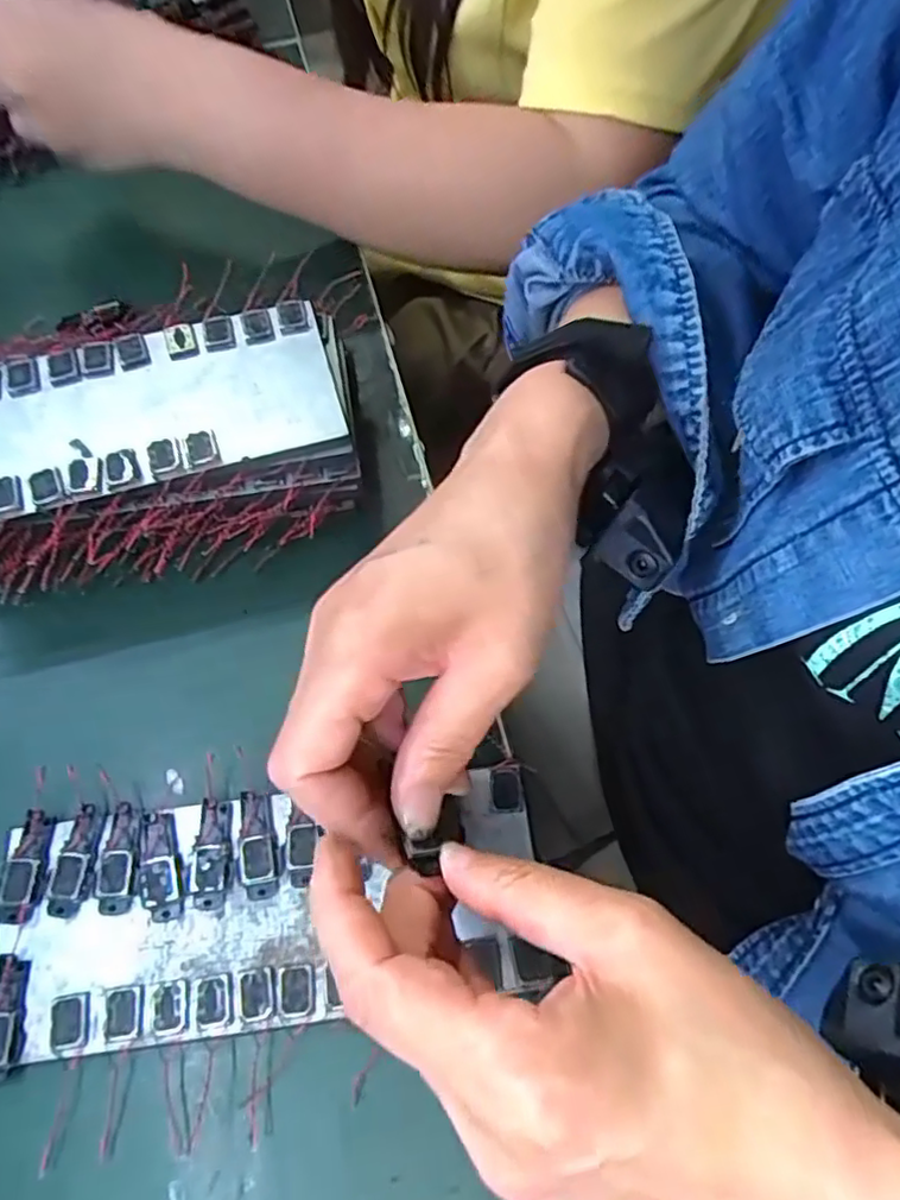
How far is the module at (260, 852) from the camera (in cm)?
28.0
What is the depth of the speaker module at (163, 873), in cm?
27.4
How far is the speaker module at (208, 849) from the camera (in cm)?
27.8
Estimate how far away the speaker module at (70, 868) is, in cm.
27.7
